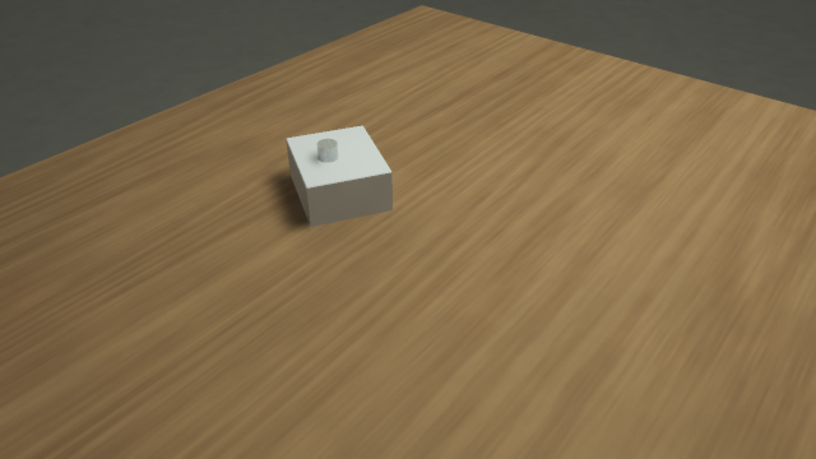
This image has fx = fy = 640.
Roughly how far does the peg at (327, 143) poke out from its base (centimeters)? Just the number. 1
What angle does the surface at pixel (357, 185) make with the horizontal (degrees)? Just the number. 89
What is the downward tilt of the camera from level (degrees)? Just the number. 37
